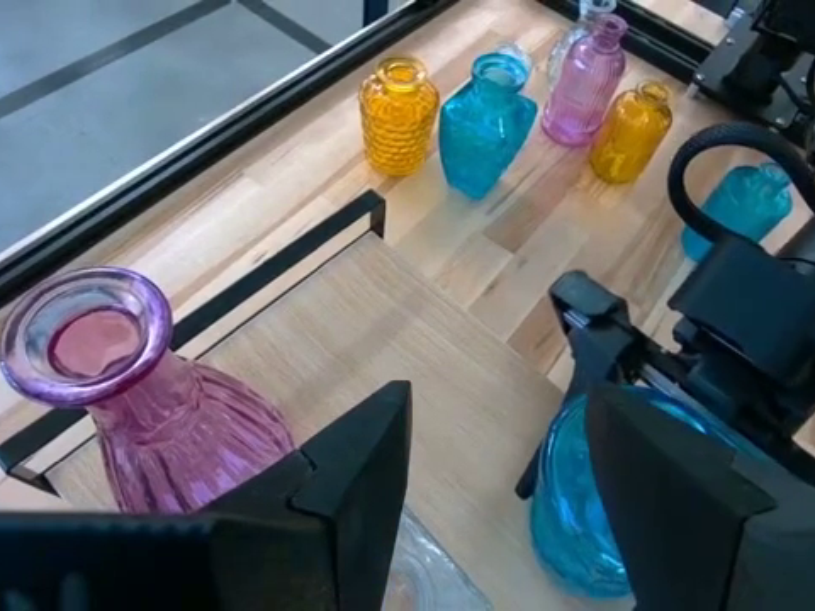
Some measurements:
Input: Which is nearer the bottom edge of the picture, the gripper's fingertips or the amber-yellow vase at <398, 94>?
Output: the gripper's fingertips
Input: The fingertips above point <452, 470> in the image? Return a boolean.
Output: true
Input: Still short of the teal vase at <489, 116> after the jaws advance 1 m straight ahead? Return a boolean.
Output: false
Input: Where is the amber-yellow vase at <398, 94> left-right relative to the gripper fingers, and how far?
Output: 6.2 cm left
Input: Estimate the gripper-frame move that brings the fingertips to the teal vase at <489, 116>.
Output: 1.6 cm right, then 5.1 cm up, then 38.9 cm forward
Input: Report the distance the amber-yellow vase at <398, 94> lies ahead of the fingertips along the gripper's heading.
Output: ~40.7 cm
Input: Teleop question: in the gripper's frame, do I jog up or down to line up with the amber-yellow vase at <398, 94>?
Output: up
